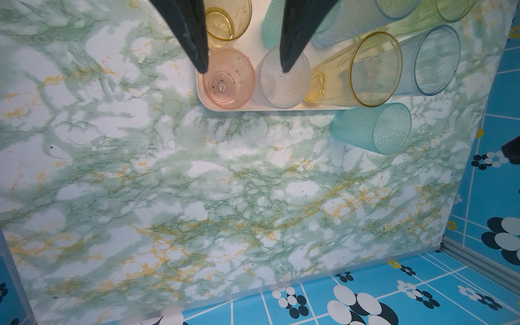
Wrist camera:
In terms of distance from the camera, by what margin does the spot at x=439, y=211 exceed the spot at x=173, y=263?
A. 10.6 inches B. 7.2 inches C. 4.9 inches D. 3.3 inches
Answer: B
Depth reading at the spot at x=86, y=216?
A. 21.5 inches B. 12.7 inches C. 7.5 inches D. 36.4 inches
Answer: B
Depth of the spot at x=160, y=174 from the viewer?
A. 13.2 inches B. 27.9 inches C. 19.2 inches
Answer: A
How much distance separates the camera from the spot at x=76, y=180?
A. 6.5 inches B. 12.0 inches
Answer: B
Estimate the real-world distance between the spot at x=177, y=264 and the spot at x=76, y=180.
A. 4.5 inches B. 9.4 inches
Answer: B
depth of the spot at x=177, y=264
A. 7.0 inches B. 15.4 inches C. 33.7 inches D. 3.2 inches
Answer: B
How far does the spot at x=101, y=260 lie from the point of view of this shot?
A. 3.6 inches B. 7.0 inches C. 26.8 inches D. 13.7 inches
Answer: D
